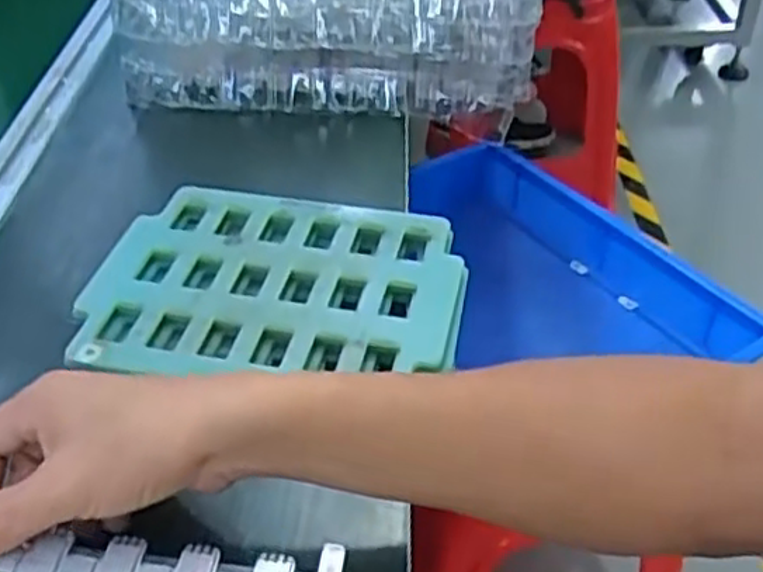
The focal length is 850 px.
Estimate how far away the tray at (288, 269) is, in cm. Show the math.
Edges: (83, 287), (464, 305)
Real size ≈ 24.1 cm
Apparent size = sqrt((464 - 83)^2 + (305 - 287)^2) = 381 px
Depth = focal length * real size / apparent size = 850 * 24.1 / 381 = 53.8 cm
